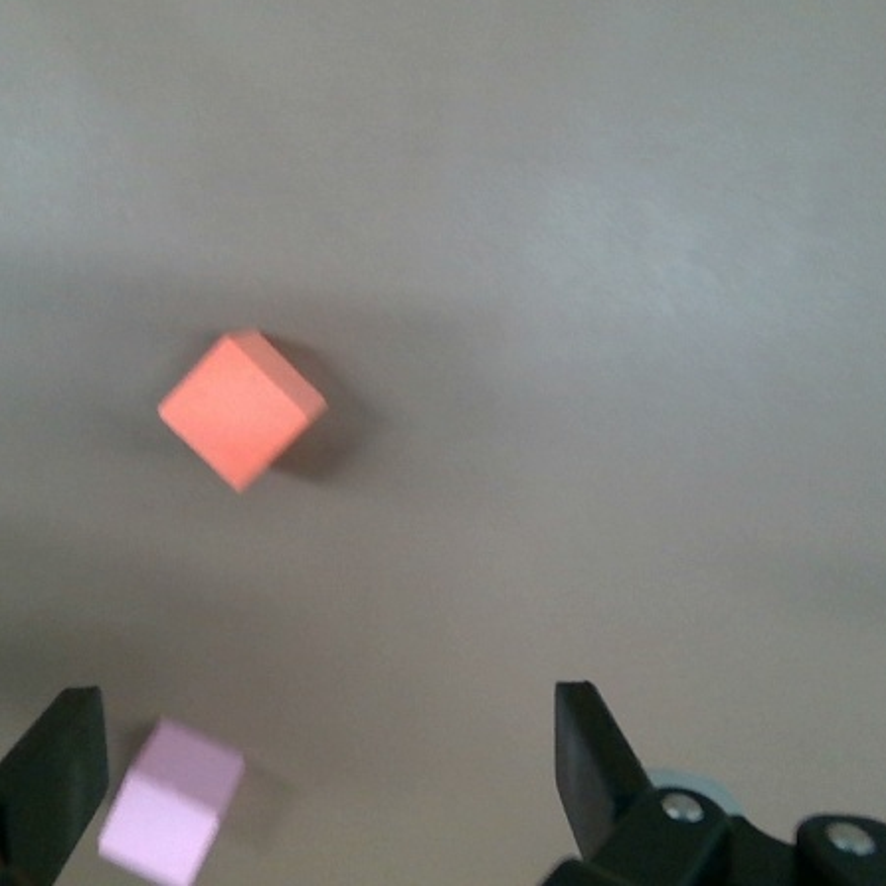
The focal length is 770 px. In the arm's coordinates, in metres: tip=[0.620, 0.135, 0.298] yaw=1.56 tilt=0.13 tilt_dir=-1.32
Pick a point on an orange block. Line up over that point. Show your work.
Orange block: at (244, 402)
Spot straight below the gripper: (425, 438)
Offset right in the image ~ -0.093 m
Offset up in the image ~ 0.030 m
Image right, in the arm's axes = (cos(yaw), sin(yaw)) = (cos(1.56), sin(1.56)) = (0.011, 1.000)
Image up, in the arm's axes = (-sin(yaw), cos(yaw)) = (-1.000, 0.011)
Move = offset right * image right + offset up * image up = -0.093 * (0.011, 1.000) + 0.030 * (-1.000, 0.011) = (-0.031, -0.093) m
Target = tip + move = (0.620, 0.135) + (-0.031, -0.093) = (0.589, 0.042) m
Distance to move = sqrt((-0.031)**2 + (-0.093)**2) = 0.098 m
Already lined up (within 0.02 m)? 0.098 >= 0.02, so no
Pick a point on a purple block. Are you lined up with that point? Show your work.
Purple block: at (177, 788)
Spot straight below the gripper: (425, 438)
Offset right in the image ~ -0.152 m
Offset up in the image ~ -0.214 m
Image right, in the arm's axes = (cos(yaw), sin(yaw)) = (cos(1.56), sin(1.56)) = (0.011, 1.000)
Image up, in the arm's axes = (-sin(yaw), cos(yaw)) = (-1.000, 0.011)
Move = offset right * image right + offset up * image up = -0.152 * (0.011, 1.000) + (-0.214) * (-1.000, 0.011) = (0.212, -0.154) m
Target = tip + move = (0.620, 0.135) + (0.212, -0.154) = (0.832, -0.019) m
Distance to move = sqrt(0.212**2 + (-0.154)**2) = 0.262 m
Lined up (within 0.02 m)? 0.262 >= 0.02, so no
